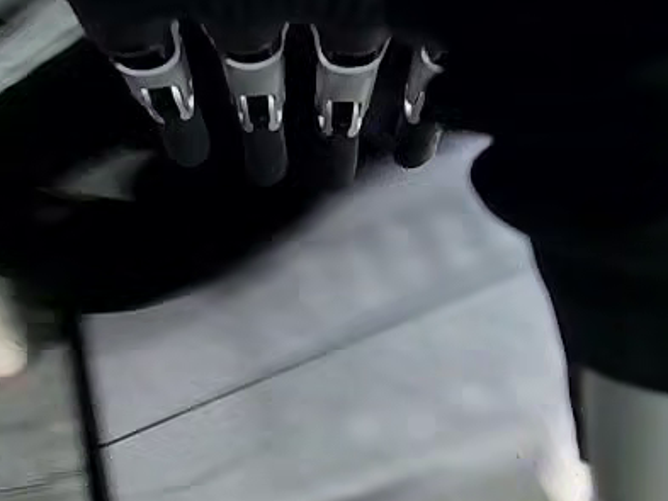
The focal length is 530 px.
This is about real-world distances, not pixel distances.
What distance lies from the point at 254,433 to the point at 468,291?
1.165 ft

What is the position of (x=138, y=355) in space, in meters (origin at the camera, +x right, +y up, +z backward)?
(-0.306, -0.166, -0.811)

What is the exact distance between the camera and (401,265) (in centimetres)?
72.5

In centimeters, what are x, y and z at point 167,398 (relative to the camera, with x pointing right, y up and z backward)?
(-25.2, -22.4, -78.5)

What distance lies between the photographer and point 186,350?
2.597 ft

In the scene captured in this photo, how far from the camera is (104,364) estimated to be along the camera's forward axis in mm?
824

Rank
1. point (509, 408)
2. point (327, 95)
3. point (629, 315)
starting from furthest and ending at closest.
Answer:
1. point (509, 408)
2. point (327, 95)
3. point (629, 315)

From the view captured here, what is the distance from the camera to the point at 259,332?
766 millimetres

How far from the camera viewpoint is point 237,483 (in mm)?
729

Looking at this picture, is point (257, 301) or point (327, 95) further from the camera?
point (257, 301)

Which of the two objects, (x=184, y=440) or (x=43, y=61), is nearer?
(x=43, y=61)

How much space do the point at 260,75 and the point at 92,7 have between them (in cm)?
5.5

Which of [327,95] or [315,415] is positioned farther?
[315,415]

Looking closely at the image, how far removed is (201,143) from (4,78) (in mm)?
418

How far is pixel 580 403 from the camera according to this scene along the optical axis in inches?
3.60

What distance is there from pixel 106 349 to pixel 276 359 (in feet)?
0.959

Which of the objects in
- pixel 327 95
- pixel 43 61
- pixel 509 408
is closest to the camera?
pixel 327 95

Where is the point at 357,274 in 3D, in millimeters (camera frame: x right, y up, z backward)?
(33, -35, -740)

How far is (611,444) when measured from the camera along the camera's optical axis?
0.289 ft

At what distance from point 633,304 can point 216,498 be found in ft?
2.524

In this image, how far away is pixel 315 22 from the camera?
0.071 metres

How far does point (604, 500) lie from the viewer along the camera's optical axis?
3.74 inches

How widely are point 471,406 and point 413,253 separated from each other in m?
0.208
